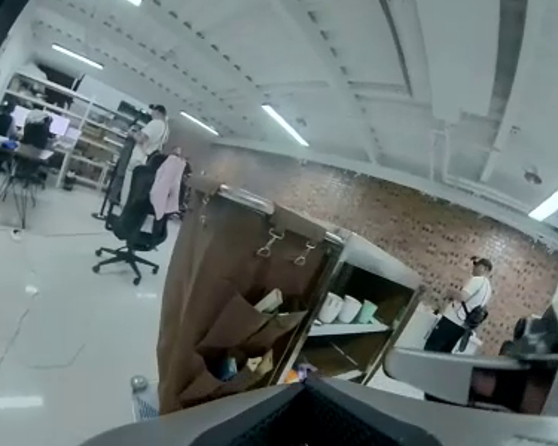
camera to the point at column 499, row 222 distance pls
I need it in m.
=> 2.50 metres
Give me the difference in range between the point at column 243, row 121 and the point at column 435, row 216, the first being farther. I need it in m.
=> 1.74 metres
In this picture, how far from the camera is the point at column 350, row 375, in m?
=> 0.90 metres
